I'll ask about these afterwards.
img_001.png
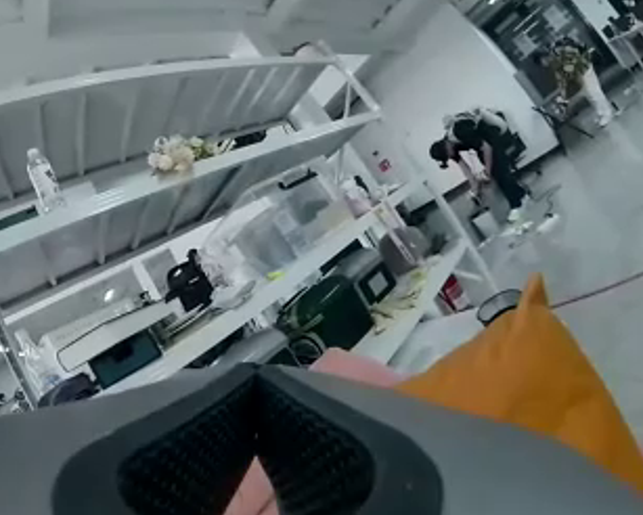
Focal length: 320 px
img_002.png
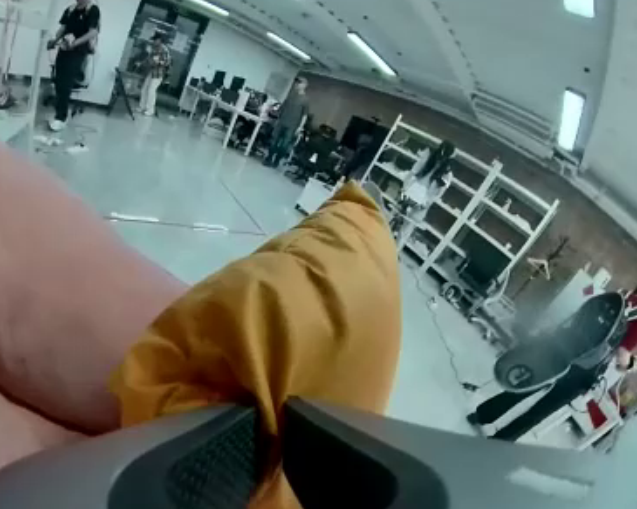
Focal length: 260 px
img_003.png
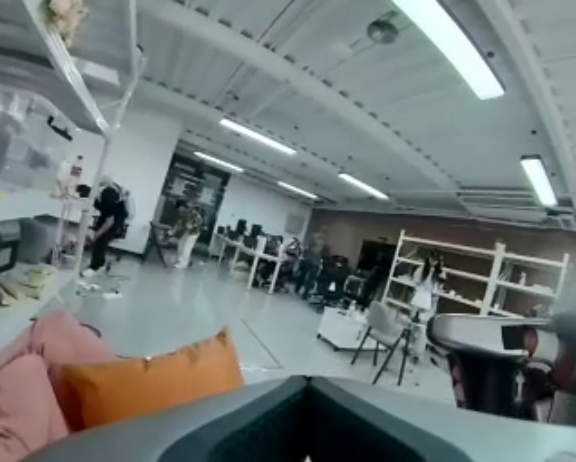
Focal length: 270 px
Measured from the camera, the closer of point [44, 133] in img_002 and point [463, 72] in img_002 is point [44, 133] in img_002.
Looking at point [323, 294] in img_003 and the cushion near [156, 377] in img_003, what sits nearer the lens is the cushion near [156, 377] in img_003.
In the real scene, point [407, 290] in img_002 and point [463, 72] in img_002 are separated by 312 centimetres, point to point.
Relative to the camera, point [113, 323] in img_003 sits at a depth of 210 centimetres.
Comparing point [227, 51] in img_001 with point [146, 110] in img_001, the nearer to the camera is point [146, 110] in img_001.
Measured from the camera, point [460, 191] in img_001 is 470 centimetres away.
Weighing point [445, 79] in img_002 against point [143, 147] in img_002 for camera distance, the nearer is point [143, 147] in img_002.
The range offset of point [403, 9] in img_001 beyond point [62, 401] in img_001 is 273 centimetres.
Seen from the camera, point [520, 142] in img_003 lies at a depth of 235 centimetres.
